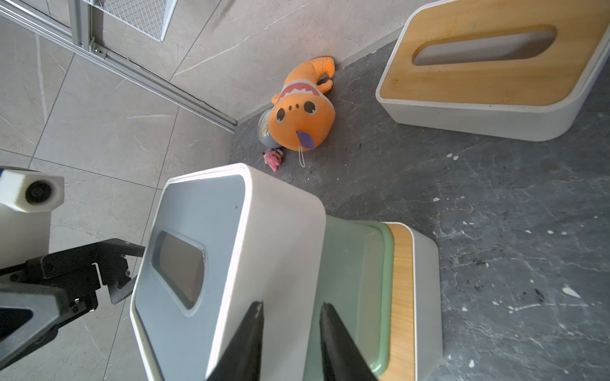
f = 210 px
Comparing the small pink toy located at (273, 158) with the orange fish toy located at (300, 113), the object at greater depth is the small pink toy.
Going straight from the orange fish toy located at (300, 113) to the small pink toy located at (273, 158) covers 6.1 inches.
The width of the orange fish toy located at (300, 113) is 4.3 inches.
